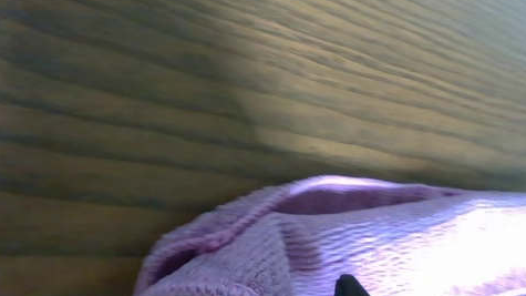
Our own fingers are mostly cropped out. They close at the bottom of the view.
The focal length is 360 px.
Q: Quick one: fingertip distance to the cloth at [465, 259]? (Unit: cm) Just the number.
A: 12.0
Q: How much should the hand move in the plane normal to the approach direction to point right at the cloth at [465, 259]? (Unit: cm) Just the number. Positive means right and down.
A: [8.6, 4.8]
